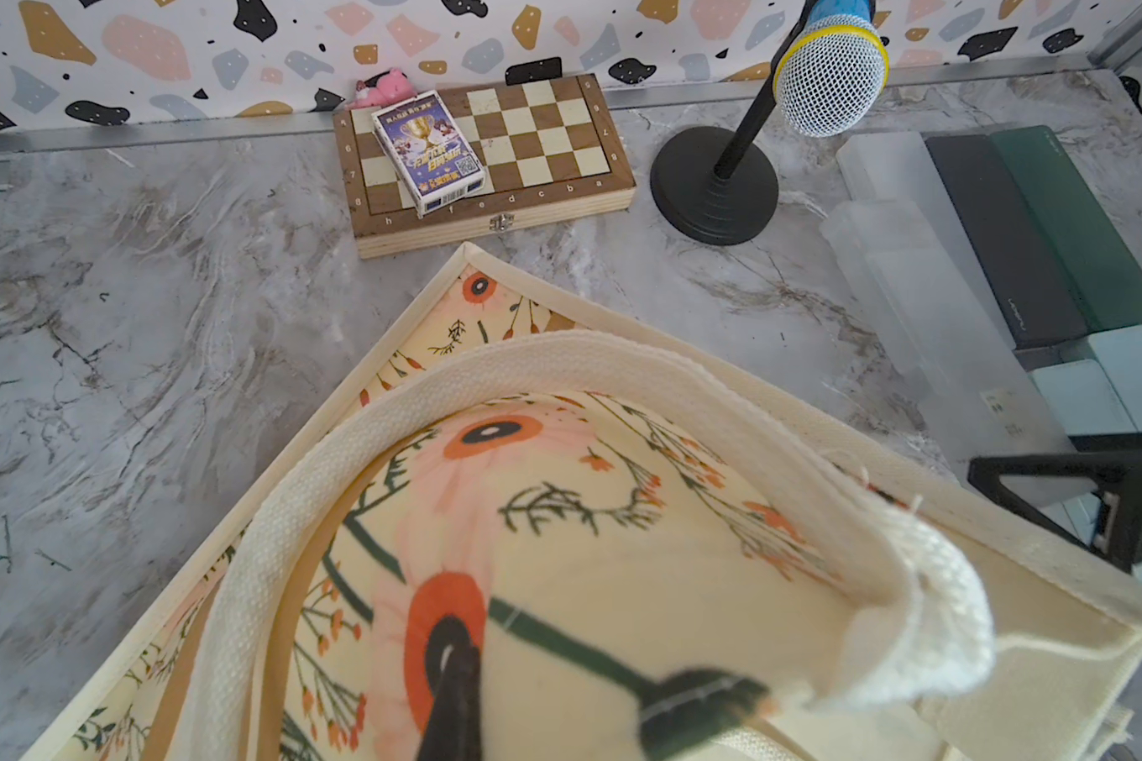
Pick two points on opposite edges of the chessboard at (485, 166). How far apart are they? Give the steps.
Physical size: about 13.0 cm
Opposite edges: (469, 87), (498, 231)
Apparent size = sqrt((498 - 469)^2 + (231 - 87)^2) = 147 px
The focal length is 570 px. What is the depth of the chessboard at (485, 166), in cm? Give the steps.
Depth = focal length * physical size / apparent size = 570 * 13.0 / 147 = 50.4 cm
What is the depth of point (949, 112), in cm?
58.1
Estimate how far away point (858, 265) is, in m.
0.472
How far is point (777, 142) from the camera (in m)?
0.547
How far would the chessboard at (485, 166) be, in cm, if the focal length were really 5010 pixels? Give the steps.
Depth = focal length * physical size / apparent size = 5010 * 13.0 / 147 = 443.1 cm
